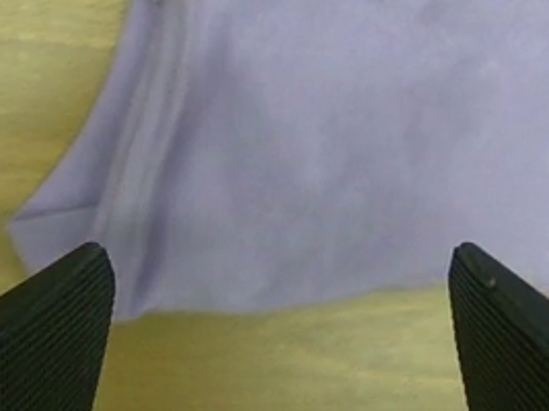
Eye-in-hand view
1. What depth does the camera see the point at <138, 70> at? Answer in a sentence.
Judging by eye, the point at <138, 70> is 22.0 cm from the camera.
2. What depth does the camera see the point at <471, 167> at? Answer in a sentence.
Judging by eye, the point at <471, 167> is 23.9 cm from the camera.
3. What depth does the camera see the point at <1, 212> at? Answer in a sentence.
Judging by eye, the point at <1, 212> is 22.0 cm from the camera.
